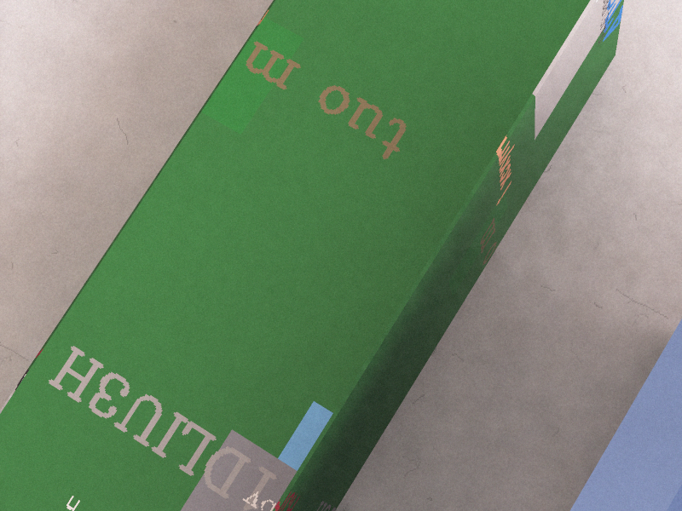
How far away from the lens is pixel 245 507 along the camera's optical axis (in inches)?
11.09

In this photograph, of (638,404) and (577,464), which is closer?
(638,404)

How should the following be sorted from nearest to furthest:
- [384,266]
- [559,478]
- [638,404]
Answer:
[638,404] < [384,266] < [559,478]

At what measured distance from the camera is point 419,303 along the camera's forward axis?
303 millimetres

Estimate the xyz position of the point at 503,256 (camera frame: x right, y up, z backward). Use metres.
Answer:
(0.044, 0.000, -0.359)

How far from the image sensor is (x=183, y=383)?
0.291 metres

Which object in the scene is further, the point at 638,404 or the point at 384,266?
the point at 384,266

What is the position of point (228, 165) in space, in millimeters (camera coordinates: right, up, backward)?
(-26, 21, -302)

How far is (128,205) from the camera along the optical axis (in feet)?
1.241

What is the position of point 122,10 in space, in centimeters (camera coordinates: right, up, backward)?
(-6.5, 7.3, -39.4)

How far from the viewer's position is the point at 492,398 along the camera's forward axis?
0.350 metres

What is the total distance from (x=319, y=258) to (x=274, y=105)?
39 millimetres

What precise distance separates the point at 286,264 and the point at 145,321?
0.034 meters

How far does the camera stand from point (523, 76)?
0.978 feet

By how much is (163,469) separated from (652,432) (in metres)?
0.112

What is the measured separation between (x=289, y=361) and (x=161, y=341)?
0.097 ft

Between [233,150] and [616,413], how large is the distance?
124mm

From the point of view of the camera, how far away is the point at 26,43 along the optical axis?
39.6 centimetres

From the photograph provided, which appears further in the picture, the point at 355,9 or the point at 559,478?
the point at 559,478

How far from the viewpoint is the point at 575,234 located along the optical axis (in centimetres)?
35.8

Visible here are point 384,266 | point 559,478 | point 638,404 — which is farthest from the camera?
point 559,478

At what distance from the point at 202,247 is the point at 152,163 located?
0.089m

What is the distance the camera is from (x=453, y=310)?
0.349 metres
